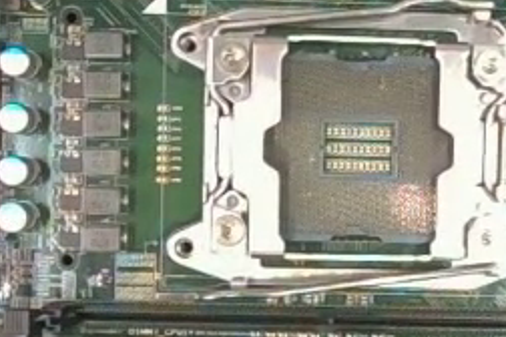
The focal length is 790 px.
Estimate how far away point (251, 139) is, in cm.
21.1
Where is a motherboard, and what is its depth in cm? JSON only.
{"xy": [247, 143], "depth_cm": 21.1}
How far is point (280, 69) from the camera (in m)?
0.212
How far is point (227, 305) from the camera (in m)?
0.219
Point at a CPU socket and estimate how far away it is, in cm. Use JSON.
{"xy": [360, 143], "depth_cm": 21.7}
